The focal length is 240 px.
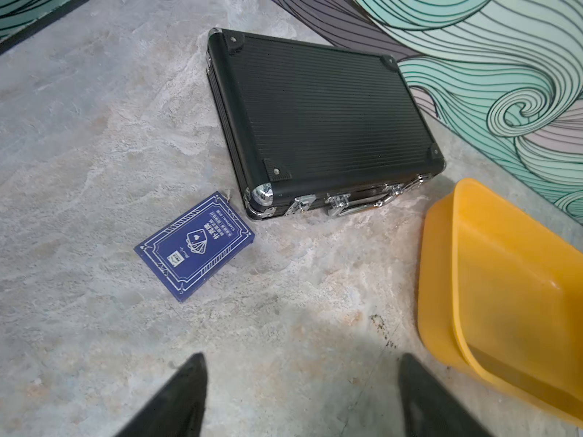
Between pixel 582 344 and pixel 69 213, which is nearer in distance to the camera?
pixel 69 213

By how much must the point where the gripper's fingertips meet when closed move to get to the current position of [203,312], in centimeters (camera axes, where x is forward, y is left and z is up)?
(13.8, 8.6, -3.1)

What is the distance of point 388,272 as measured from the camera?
32.0cm

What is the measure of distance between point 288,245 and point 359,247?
9.9 centimetres

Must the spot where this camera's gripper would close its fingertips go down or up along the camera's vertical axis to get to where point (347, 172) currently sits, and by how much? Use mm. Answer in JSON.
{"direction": "up", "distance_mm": 102}

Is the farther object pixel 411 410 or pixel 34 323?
pixel 34 323

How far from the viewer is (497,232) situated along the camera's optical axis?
1.287ft

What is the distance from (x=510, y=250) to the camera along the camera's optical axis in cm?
40.9

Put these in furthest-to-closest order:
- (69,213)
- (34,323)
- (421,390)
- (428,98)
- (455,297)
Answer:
(428,98) > (455,297) > (69,213) > (34,323) > (421,390)

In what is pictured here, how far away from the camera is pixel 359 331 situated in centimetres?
27.7

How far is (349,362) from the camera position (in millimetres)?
261

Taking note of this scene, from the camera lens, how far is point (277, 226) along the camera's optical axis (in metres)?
0.288

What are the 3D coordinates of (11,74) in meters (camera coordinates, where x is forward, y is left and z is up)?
(0.257, 0.276, 0.134)

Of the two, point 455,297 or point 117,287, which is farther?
point 455,297

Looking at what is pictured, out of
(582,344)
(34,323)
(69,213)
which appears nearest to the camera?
(34,323)

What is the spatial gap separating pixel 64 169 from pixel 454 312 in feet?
1.348

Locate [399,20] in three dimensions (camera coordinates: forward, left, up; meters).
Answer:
(0.440, -0.195, 0.335)

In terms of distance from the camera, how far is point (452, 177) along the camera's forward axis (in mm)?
450

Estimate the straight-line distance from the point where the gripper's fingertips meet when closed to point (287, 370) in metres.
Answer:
0.168

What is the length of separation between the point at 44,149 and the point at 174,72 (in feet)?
0.533

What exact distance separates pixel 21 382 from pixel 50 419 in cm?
3.3

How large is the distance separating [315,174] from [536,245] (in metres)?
0.413

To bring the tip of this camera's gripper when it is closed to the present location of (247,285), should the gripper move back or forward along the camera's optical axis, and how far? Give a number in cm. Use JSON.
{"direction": "forward", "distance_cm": 15.9}

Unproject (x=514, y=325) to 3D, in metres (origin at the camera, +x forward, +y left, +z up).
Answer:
(0.361, -0.347, -0.155)

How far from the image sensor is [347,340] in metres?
0.268

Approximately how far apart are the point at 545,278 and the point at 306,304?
47.3 cm

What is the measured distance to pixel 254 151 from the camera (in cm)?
24.7
